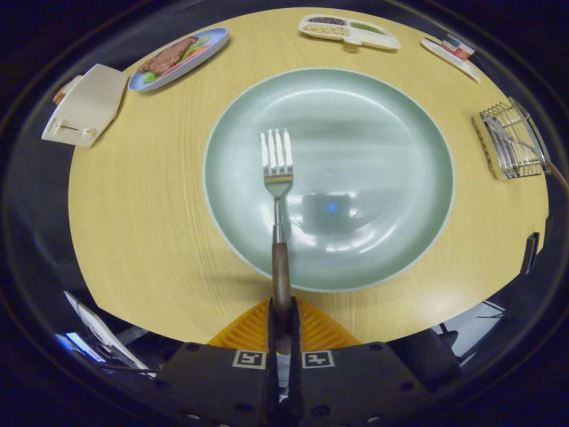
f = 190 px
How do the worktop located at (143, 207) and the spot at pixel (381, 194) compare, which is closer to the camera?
spot at pixel (381, 194)
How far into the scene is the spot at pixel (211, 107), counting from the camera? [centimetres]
16.6
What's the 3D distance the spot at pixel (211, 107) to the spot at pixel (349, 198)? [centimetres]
17.9
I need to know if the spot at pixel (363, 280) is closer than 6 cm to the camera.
no
